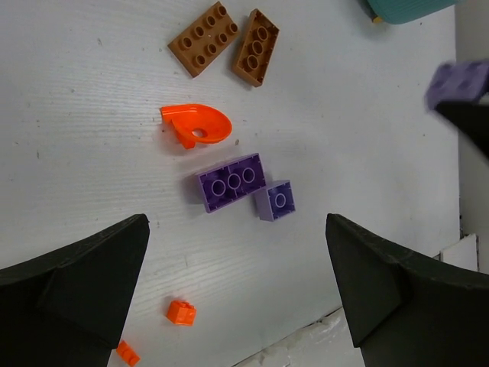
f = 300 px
the purple brick at (231, 181) L-R distance from jaws (millimeters): 7 to the left
the purple brick at (231, 181) forward offset from the fingertips along the tool axis (millimeters): 84
the small lavender brick at (276, 200) left or right of hand: right
fingers to the small lavender brick at (276, 200) forward along the gripper's axis (millimeters): 90
